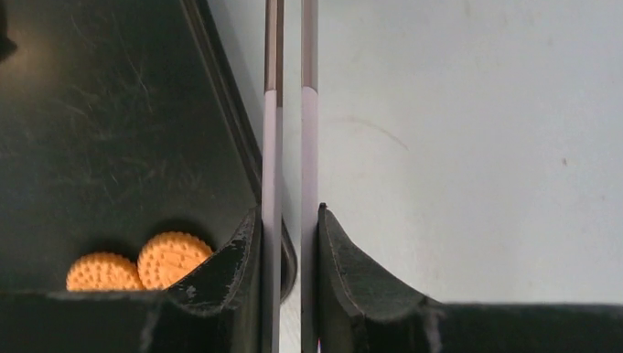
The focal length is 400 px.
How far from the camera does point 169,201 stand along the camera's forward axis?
0.751ft

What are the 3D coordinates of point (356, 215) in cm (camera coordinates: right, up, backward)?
(2.6, -2.3, -23.7)

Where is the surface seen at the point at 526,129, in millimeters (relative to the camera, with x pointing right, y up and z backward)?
(118, 26, -221)

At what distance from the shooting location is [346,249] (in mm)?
103

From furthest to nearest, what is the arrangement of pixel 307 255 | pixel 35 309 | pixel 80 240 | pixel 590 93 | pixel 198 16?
pixel 80 240 > pixel 590 93 > pixel 198 16 > pixel 307 255 > pixel 35 309

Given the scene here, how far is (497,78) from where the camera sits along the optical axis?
21.0 cm

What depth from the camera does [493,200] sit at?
0.236m

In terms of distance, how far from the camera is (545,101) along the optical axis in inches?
8.49

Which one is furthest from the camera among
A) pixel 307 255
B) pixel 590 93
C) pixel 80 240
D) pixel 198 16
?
pixel 80 240

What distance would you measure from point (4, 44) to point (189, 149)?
0.354 feet

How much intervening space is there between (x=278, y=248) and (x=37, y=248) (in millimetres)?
196

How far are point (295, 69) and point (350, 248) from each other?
0.402ft

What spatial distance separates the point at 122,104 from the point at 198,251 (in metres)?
0.092

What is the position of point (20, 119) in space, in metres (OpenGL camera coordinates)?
(-0.161, 0.032, -0.209)

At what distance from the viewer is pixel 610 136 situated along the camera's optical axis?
224mm

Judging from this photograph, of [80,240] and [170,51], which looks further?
[80,240]

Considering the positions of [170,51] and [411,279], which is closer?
[170,51]

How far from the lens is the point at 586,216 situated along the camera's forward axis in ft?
0.793

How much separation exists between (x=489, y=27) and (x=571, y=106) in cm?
6.5

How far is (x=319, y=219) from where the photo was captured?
12.9 centimetres

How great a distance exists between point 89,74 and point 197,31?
0.063 meters

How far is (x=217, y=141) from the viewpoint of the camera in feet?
0.711

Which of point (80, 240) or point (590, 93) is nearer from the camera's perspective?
point (590, 93)
